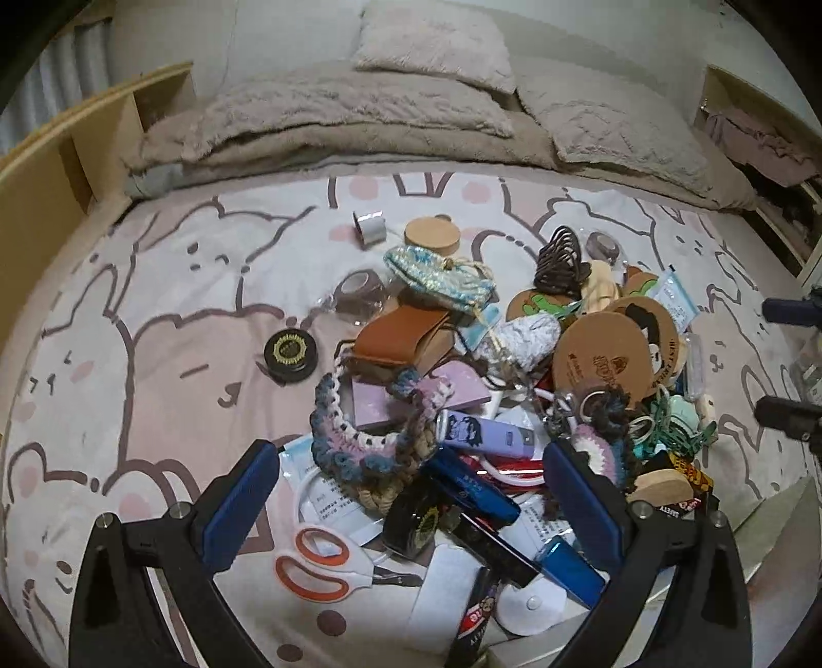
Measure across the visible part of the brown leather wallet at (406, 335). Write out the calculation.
Physical size: about 7.6 cm
Edges: (364, 327), (452, 345)
Size in the image = sqrt((452 - 364)^2 + (345 - 327)^2) = 90 px
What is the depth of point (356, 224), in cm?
35.8
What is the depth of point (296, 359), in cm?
26.6
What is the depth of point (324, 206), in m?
0.409
